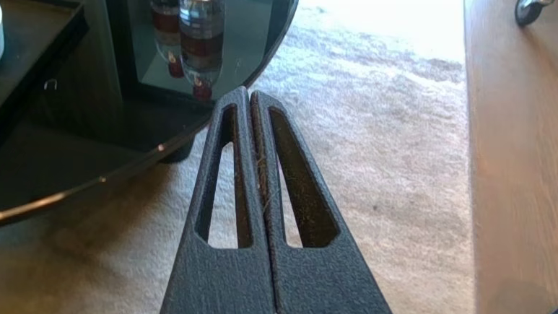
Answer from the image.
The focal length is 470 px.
z offset the spot at pixel (403, 164) from the spot at pixel (128, 69) (inches)	20.7
z offset the spot at pixel (306, 40) from the spot at pixel (14, 54) (inches)	29.7
z offset the spot at pixel (523, 292) from the spot at pixel (71, 24) (inches)	14.5
straight-line distance the spot at pixel (71, 24) to the spot at pixel (545, 81) (inches)	45.1
the spot at pixel (545, 81) depth (inches)	48.5
